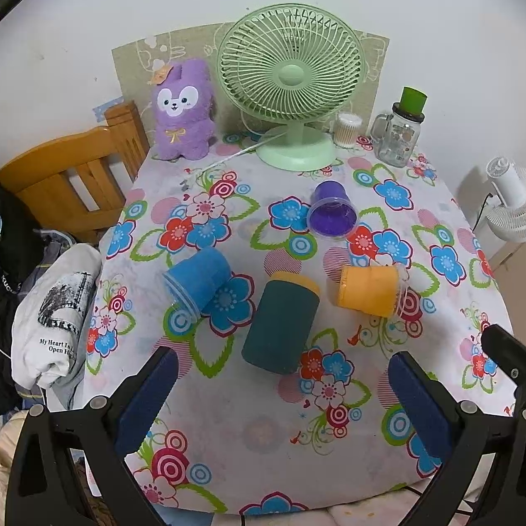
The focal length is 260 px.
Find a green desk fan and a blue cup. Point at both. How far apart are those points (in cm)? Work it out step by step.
Green desk fan: pixel (289, 62), depth ≈ 25.3 cm
Blue cup: pixel (195, 279), depth ≈ 28.8 cm
Offset in the image plane ≈ 31.2 cm
Depth offset = 28.8 - 25.3 = 3.5 cm
Straight-line distance = √(offset in the image plane² + depth offset²) = √(31.2² + 3.5²) = 31.4 cm
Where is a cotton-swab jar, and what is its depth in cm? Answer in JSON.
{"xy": [347, 122], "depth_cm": 47.8}
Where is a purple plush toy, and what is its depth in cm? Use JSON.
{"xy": [183, 100], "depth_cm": 38.9}
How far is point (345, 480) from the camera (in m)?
0.226
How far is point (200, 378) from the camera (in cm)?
28.5
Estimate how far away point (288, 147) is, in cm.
48.3
